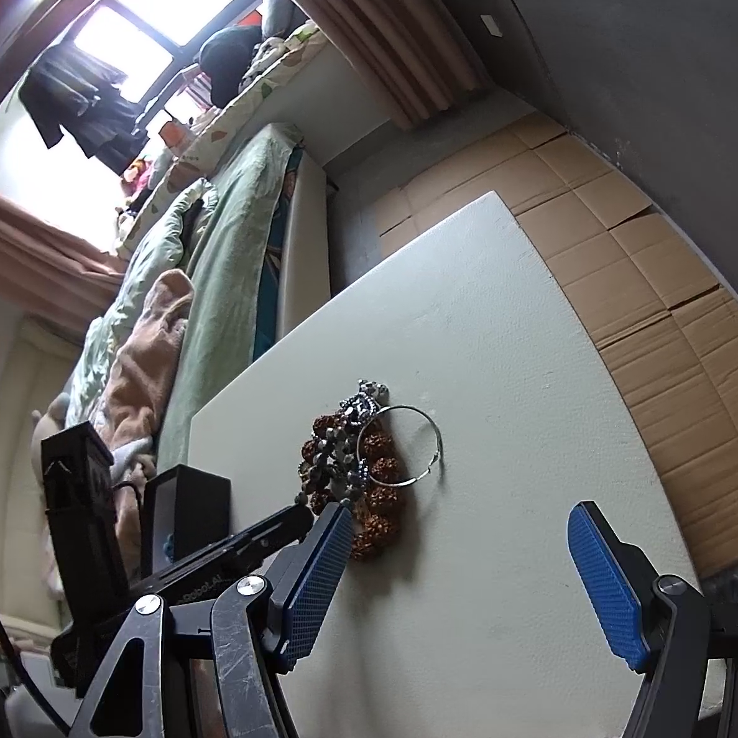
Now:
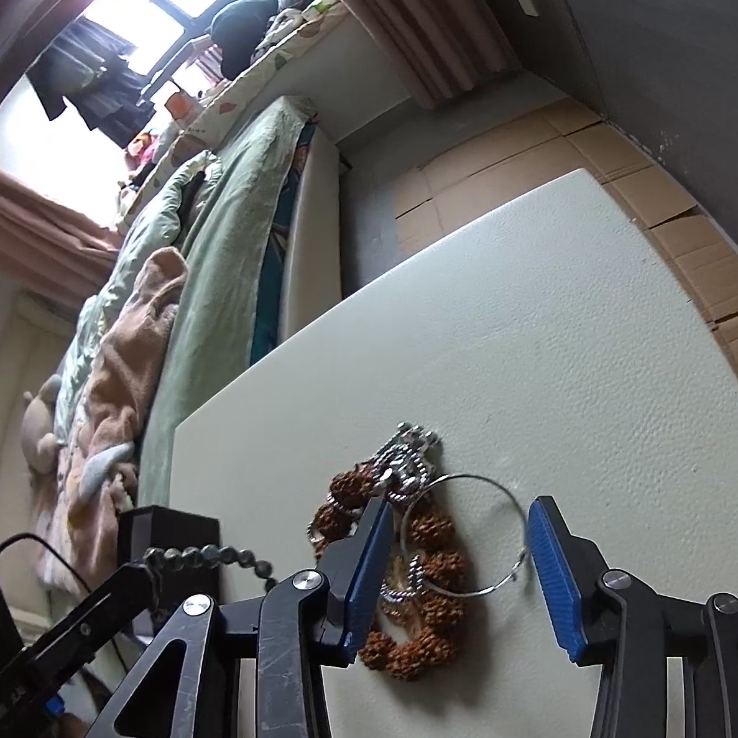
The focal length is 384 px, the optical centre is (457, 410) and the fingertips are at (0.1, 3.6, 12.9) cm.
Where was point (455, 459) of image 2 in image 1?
[396, 400]
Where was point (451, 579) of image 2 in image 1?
[389, 475]
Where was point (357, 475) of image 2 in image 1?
[331, 415]
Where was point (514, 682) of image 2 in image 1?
[439, 561]
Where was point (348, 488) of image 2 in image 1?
[325, 424]
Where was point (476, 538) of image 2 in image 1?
[408, 450]
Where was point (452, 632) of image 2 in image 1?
[390, 513]
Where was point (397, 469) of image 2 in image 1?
[356, 406]
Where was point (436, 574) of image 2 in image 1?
[378, 471]
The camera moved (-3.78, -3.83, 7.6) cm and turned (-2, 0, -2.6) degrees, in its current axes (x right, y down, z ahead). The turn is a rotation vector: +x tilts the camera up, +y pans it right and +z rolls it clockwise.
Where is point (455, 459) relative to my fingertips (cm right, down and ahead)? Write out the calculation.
Match in image 1: (396, 400)
Lens distortion: small
Without the rotation = (396, 400) rotated by (2, 0, 2.6) degrees = (397, 384)
Disparity in y = 384 - 459 = -75 px
Pixels from centre = 384 - 410 = -26 px
Depth = (focal length · move down - pixels from centre · move ahead) / disparity = (384 · (-3.83) - (-26) · 7.6) / (-75) = (-1470.72 - (-197.6)) / (-75) = -1273.12 / (-75) = 17.0 cm
Right of the camera = (x - centre x) · depth / focal length = (455 - 457) · 17.0 / 384 = -0.1 cm
Down from the camera = (y - centre y) · depth / focal length = (459 - 410) · 17.0 / 384 = 2.2 cm
Offset = (right, down, depth) - fingertips = (-0.1, 2.2, 17.0) - (0.1, 3.6, 12.9) = (-0.2, -1.4, 4.1) cm
Between the fingers? no
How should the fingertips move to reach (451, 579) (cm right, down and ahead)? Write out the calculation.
Match in image 1: (389, 475)
Lens distortion: too large to triangulate
Depth ≈ 13.9 cm
Right of the camera ≈ -0.2 cm
Down from the camera ≈ 6.6 cm
Offset = (right, down, depth) - fingertips = (-0.2, 6.6, 13.9) - (0.1, 3.6, 12.9) = (-0.3, 3.0, 1.0) cm
Between the fingers? no
